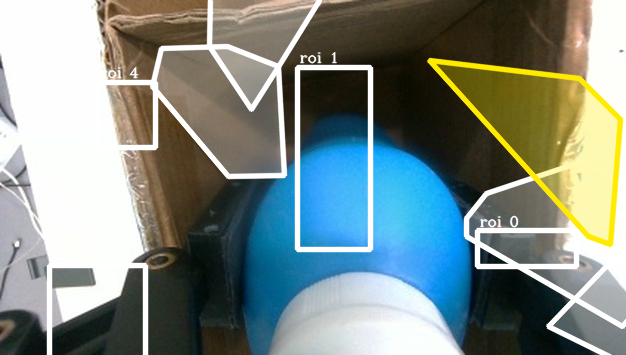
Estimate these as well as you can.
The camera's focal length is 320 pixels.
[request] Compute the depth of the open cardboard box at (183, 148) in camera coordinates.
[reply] 101 millimeters
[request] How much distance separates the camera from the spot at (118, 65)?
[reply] 75 millimeters
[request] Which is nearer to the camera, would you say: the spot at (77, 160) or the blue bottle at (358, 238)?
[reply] the blue bottle at (358, 238)
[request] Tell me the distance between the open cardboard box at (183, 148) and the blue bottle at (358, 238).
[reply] 65 millimeters
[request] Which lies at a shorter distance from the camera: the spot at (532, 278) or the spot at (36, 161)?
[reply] the spot at (532, 278)
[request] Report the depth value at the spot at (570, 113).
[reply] 70 millimeters
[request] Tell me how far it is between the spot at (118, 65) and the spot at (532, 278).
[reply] 106 millimeters
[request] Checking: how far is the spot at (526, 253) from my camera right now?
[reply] 70 millimeters
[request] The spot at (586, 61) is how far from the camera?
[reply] 66 millimeters
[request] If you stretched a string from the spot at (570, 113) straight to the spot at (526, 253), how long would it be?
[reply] 32 millimeters
